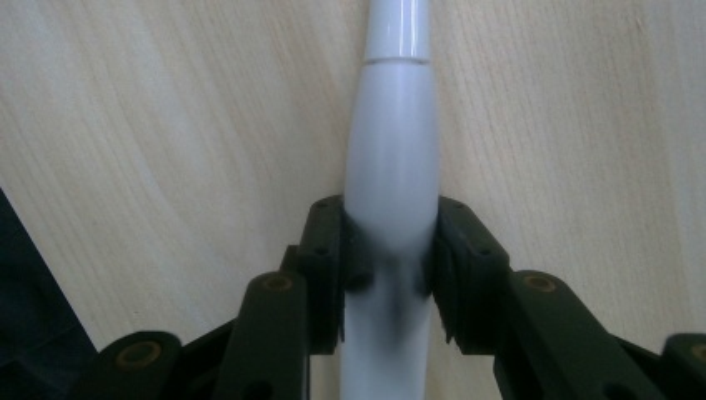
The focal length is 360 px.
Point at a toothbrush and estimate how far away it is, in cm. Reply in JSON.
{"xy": [390, 192], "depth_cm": 8.1}
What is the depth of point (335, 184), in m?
0.109
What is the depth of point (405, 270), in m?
0.085
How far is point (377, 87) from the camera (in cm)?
7.9
